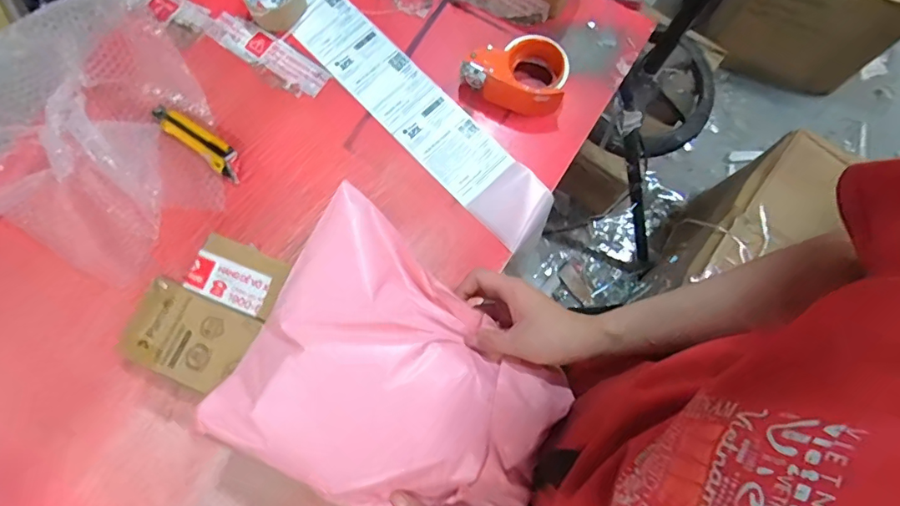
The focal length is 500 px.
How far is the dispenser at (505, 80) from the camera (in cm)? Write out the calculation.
Edges: (460, 73), (569, 73)
True size parallel to the image plane ≈ 15.3 cm
Size in pixels = 569 - 460 = 109 px
Depth = focal length * true size / size in pixels = 500 * 15.3 / 109 = 70.2 cm
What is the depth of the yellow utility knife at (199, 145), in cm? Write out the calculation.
Edges: (151, 113), (239, 180)
True size parallel to the image plane ≈ 15.6 cm
Size in pixels = sqrt((239 - 151)^2 + (180 - 113)^2) = 111 px
Depth = focal length * true size / size in pixels = 500 * 15.6 / 111 = 70.3 cm
